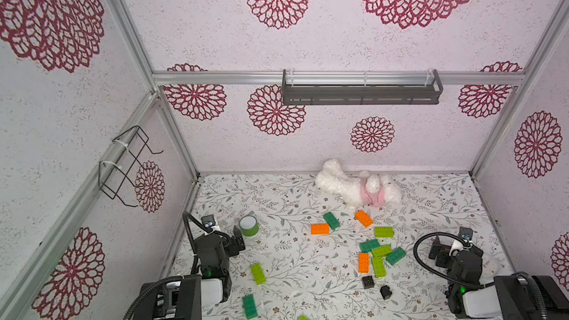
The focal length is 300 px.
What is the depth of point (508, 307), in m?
0.505
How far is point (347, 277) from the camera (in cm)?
94.7
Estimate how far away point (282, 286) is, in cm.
92.6
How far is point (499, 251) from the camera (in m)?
1.003
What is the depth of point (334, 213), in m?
1.107
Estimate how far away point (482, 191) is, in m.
1.246
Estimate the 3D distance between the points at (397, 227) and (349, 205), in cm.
19.1
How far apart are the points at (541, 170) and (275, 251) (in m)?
0.887
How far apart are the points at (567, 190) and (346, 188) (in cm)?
64.0
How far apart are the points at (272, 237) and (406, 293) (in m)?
0.478
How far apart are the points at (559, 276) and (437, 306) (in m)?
0.353
